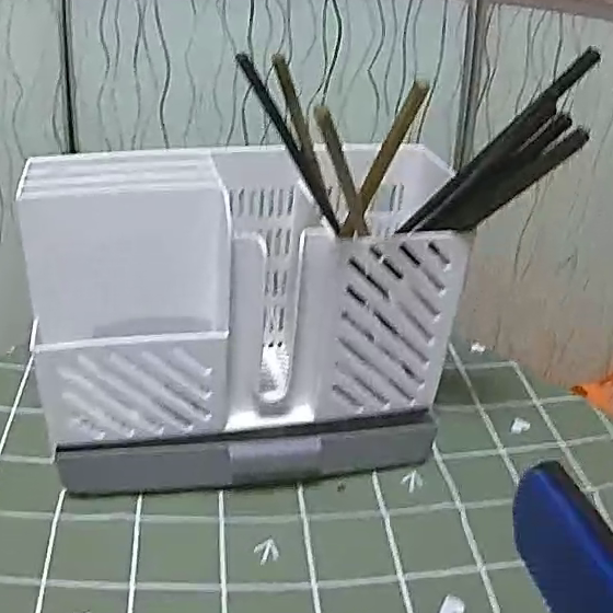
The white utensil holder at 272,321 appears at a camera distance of 35.9 centimetres.
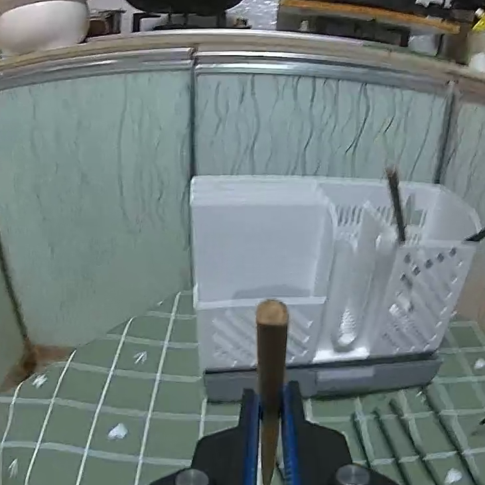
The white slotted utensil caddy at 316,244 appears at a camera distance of 30.8 centimetres.
